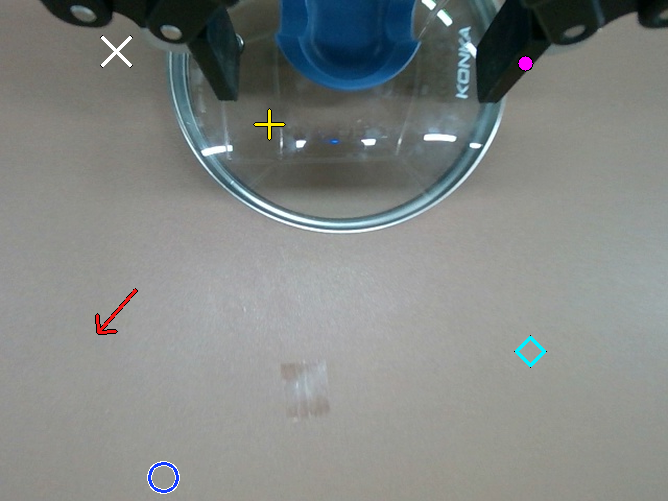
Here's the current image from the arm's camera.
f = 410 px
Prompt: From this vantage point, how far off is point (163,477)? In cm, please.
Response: around 20.5 cm

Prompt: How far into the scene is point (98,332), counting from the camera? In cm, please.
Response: around 20.3 cm

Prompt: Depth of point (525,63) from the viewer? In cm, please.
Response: around 12.0 cm

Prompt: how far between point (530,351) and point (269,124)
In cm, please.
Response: around 18.1 cm

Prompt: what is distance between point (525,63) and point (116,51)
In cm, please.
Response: around 19.0 cm

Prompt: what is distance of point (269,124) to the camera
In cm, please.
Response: around 20.5 cm

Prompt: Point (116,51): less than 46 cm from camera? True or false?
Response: true

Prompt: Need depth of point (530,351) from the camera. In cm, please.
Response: around 21.4 cm

